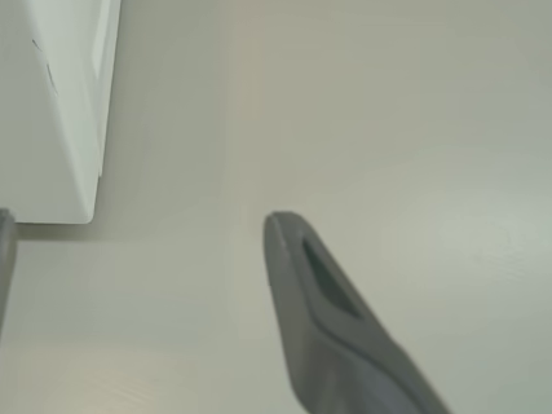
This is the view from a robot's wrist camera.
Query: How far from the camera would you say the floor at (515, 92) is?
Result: 54.2 cm.
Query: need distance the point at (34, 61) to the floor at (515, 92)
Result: 40.0 cm.
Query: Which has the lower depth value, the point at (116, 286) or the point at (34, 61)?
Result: The point at (34, 61).
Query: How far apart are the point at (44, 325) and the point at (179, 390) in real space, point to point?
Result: 9.3 cm.
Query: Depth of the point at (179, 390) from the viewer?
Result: 38.4 cm.
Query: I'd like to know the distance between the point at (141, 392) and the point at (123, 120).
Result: 20.6 cm.
